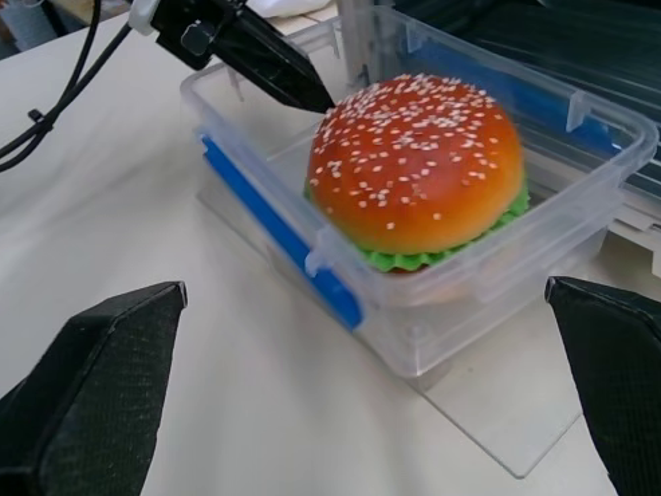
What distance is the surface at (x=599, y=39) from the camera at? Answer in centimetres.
Approximately 37.0 cm

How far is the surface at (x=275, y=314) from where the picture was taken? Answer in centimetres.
Approximately 29.2 cm

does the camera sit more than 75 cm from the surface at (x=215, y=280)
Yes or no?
No

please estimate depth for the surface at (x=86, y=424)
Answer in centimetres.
Approximately 6.4 cm

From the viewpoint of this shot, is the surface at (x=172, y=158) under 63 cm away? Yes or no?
Yes

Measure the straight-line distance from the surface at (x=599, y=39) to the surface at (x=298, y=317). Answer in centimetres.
Approximately 29.0 cm

